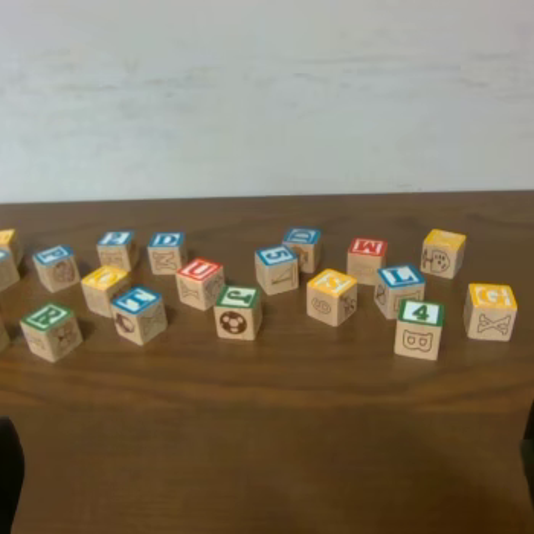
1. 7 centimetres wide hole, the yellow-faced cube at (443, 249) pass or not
yes
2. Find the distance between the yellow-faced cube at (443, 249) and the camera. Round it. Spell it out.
forty-three centimetres
